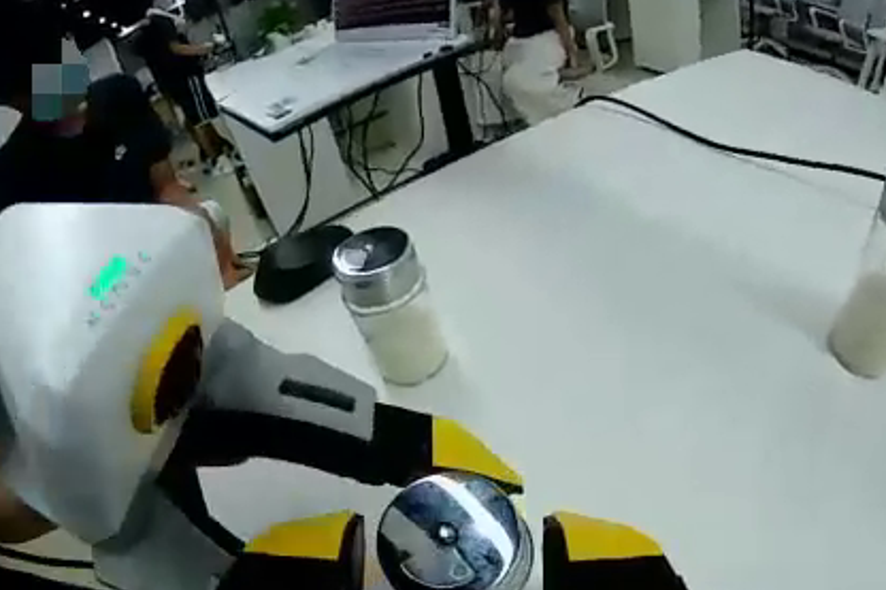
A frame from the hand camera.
Prompt: I'm wondering whether the small jar near (380, 273) is less wide than 0.03m. Write 1 for yes and 0 for no.
Response: 0

Prompt: What distance separates the small jar near (380, 273) from the camera (m)?
Response: 0.218m.

Prompt: What is the longest dimension of the small jar near (380, 273) (m)?
Response: Approximately 0.094m.

